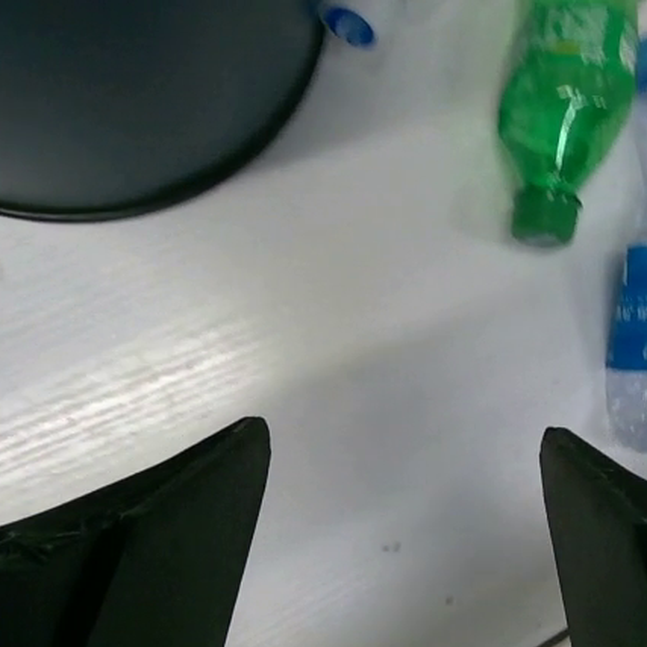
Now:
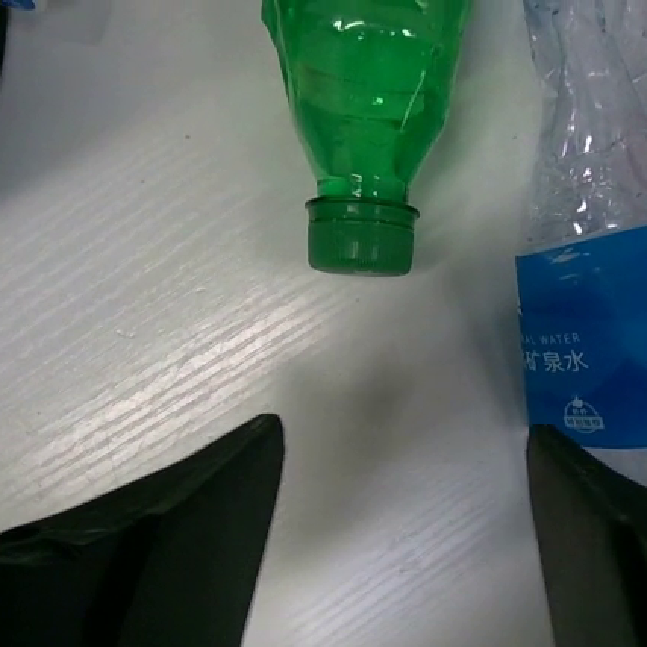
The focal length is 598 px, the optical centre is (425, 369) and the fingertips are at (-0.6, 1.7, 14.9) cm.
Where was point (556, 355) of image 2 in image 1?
out of view
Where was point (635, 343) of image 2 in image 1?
out of view
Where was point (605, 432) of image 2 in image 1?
out of view
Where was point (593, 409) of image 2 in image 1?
out of view
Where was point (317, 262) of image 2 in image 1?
[518, 228]
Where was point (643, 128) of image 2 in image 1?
out of view
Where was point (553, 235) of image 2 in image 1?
out of view
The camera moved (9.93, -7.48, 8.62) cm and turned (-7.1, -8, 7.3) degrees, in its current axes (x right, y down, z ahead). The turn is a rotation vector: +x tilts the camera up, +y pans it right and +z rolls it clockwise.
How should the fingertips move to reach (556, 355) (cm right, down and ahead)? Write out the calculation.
Same point in image 1: out of view, so can't triangulate
Depth ≈ 17.6 cm
Right of the camera = (x - centre x) × depth / focal length = (556 - 425) × 17.6 / 598 = 3.9 cm
Down from the camera = (y - centre y) × depth / focal length = (355 - 369) × 17.6 / 598 = -0.4 cm
Offset = (right, down, depth) - fingertips = (3.9, -0.4, 17.6) - (-0.6, 1.7, 14.9) = (4.5, -2.1, 2.7) cm
Between the fingers? no
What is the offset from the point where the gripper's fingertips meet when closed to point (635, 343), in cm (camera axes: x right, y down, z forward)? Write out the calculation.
Same point in image 1: out of view, so can't triangulate
Depth ≈ 16.4 cm
Right of the camera = (x - centre x) × depth / focal length = (635 - 425) × 16.4 / 598 = 5.8 cm
Down from the camera = (y - centre y) × depth / focal length = (343 - 369) × 16.4 / 598 = -0.7 cm
Offset = (right, down, depth) - fingertips = (5.8, -0.7, 16.4) - (-0.6, 1.7, 14.9) = (6.4, -2.4, 1.5) cm
Between the fingers? no
